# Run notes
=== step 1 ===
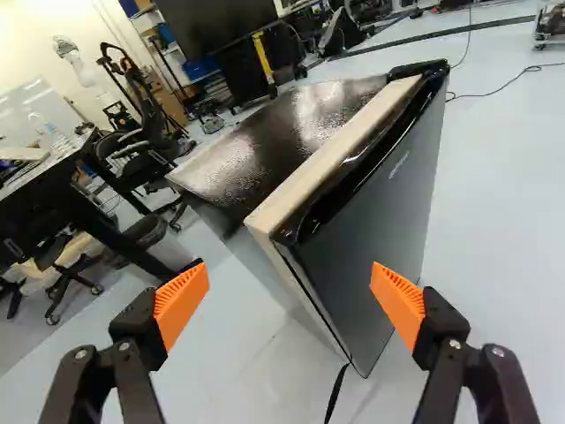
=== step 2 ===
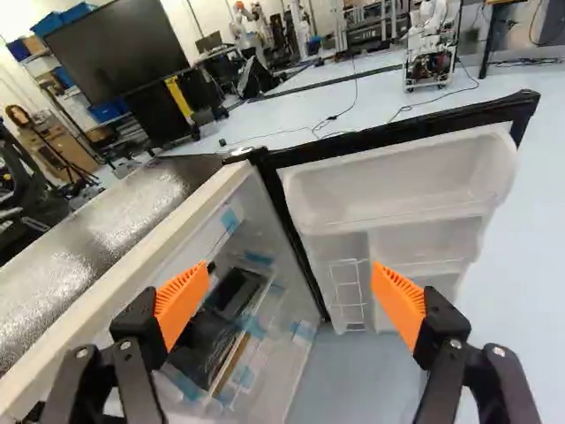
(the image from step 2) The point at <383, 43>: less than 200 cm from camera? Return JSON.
{"estimate": false}
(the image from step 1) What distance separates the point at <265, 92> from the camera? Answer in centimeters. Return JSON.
{"estimate_cm": 386.7}
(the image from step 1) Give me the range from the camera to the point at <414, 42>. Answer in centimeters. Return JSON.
{"estimate_cm": 330.0}
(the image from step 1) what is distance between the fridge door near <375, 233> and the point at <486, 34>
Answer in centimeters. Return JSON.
{"estimate_cm": 416.2}
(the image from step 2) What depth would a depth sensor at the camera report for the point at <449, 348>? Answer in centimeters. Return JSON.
{"estimate_cm": 10.0}
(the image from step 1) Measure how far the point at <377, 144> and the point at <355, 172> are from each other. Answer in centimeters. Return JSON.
{"estimate_cm": 6.8}
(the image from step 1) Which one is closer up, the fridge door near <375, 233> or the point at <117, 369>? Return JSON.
{"estimate": "point at <117, 369>"}
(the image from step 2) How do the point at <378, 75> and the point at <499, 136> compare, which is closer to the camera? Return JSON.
{"estimate": "point at <499, 136>"}
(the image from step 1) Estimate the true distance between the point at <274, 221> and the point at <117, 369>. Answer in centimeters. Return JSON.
{"estimate_cm": 17.5}
